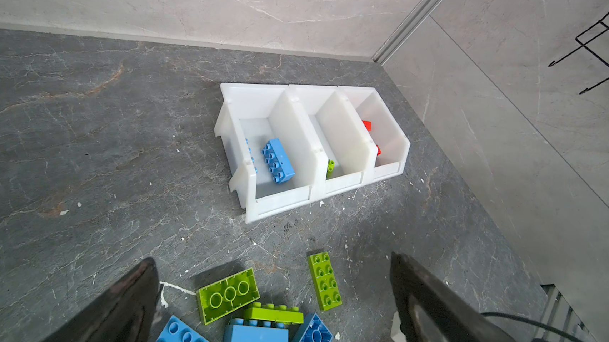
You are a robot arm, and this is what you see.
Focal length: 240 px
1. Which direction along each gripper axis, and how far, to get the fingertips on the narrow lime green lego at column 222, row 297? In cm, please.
6 cm to the left, 18 cm down, 10 cm forward
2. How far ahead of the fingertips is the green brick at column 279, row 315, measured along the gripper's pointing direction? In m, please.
about 0.09 m
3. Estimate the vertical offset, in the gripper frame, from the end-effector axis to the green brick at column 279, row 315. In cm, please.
20 cm down
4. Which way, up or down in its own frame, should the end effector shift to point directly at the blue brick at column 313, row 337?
down
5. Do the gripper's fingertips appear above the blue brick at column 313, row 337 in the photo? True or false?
true
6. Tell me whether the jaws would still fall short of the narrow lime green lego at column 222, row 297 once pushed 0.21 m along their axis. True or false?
false
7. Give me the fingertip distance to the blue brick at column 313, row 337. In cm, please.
about 26 cm
